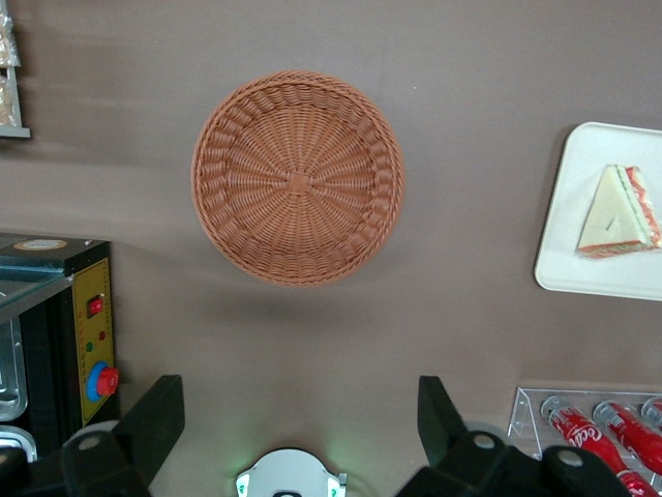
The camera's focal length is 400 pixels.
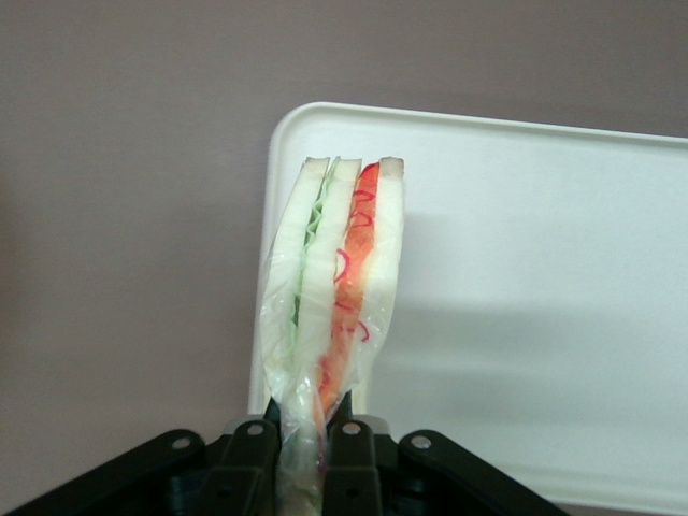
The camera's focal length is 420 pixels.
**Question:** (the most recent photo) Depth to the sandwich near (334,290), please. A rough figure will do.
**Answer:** 14 cm.

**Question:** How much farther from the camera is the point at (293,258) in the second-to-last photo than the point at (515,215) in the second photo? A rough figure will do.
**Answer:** 32 cm.

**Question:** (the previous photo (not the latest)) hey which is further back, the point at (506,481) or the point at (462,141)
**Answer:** The point at (462,141).

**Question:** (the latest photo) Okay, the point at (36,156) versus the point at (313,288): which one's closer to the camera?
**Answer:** The point at (313,288).

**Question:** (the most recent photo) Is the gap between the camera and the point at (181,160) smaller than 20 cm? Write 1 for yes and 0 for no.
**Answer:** 0

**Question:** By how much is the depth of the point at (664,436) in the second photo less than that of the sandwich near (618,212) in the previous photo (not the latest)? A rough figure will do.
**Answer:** 32 cm.

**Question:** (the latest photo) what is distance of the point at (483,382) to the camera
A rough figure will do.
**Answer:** 30 cm.

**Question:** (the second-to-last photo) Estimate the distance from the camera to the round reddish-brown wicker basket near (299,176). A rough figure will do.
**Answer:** 59 cm.

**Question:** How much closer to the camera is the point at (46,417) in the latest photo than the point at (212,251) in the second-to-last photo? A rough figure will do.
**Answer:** 31 cm.

